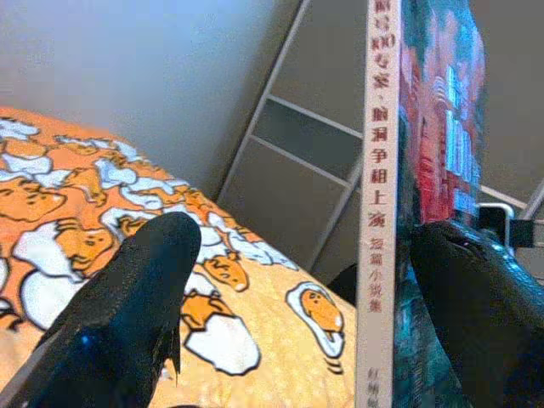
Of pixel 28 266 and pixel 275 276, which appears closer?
pixel 28 266

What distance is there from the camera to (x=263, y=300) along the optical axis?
667 mm

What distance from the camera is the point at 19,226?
543mm

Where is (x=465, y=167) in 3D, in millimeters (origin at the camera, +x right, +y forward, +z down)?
(90, 163, -19)

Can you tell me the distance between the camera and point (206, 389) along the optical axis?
0.412 m

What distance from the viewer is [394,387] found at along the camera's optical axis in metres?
0.080

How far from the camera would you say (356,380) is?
3.05 inches

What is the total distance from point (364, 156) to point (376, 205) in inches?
0.47

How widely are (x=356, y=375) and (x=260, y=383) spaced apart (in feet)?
1.432

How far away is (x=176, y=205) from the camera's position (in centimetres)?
90.0

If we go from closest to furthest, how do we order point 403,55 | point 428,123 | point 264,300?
point 403,55, point 428,123, point 264,300

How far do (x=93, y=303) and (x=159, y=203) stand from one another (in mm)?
840

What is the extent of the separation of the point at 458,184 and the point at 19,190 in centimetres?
74.0

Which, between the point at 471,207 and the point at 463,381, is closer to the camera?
the point at 463,381

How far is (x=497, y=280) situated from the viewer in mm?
68

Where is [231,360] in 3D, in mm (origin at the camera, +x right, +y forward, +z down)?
(-60, 477, 213)

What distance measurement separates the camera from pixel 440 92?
5.03 inches

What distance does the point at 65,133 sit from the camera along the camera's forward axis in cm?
102.1

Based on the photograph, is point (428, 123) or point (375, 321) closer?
point (375, 321)

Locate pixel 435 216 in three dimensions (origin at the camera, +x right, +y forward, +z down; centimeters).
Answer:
(5.8, 12.5, 0.4)

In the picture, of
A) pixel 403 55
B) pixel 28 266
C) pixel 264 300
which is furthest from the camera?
pixel 264 300

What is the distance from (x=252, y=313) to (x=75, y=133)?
2.776ft
